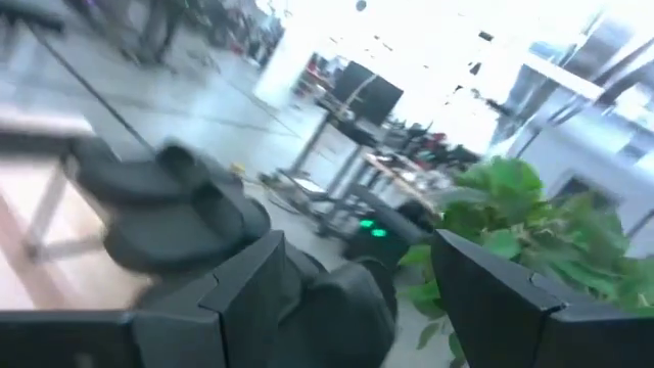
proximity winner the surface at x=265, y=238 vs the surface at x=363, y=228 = the surface at x=265, y=238
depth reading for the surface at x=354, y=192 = 3.20 m
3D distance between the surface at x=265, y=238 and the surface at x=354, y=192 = 3.11 m
